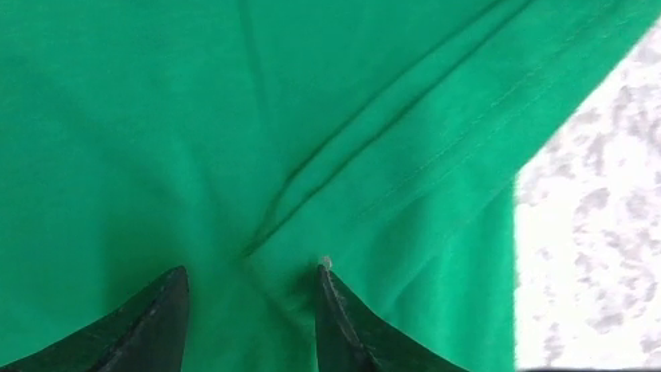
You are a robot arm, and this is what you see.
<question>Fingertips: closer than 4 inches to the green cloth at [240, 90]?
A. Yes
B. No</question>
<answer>A. Yes</answer>
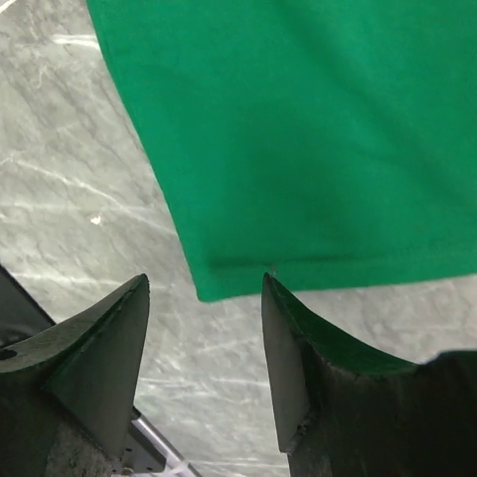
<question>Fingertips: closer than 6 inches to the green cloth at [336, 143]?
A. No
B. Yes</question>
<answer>B. Yes</answer>
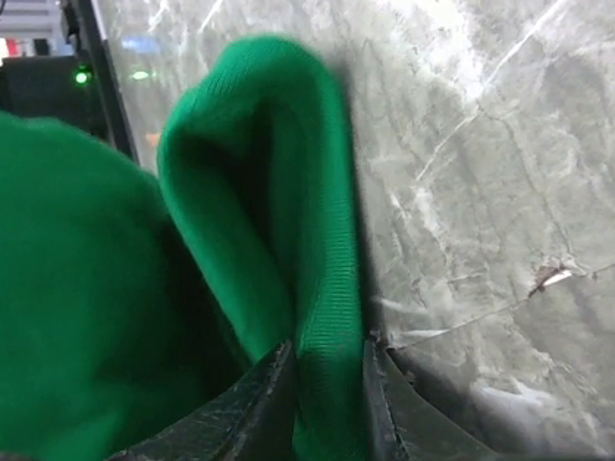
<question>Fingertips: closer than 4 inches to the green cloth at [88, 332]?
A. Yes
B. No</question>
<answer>A. Yes</answer>
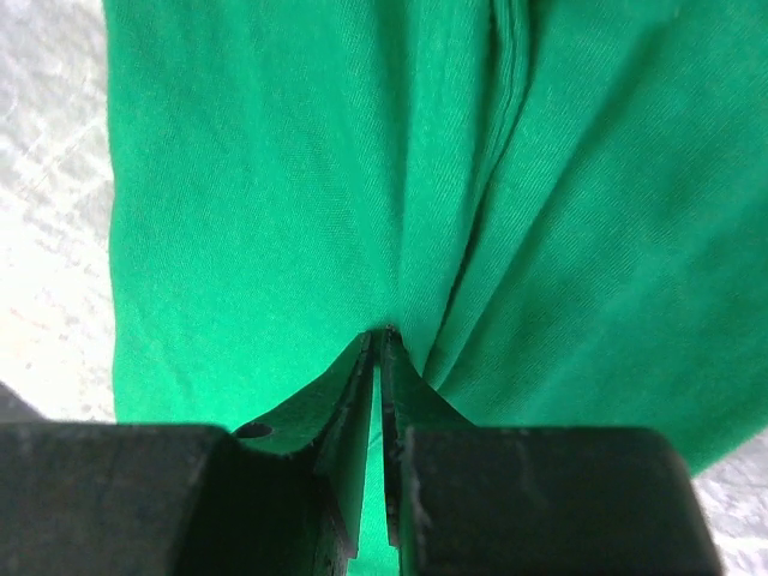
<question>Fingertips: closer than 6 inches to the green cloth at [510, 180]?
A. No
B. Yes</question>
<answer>B. Yes</answer>
